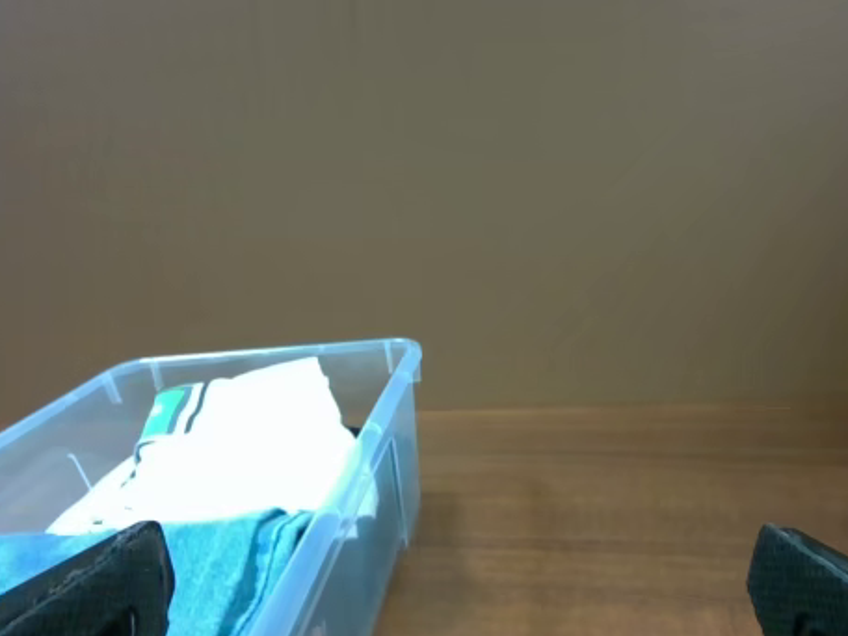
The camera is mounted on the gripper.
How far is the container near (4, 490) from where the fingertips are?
17 inches
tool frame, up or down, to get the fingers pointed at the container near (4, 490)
down
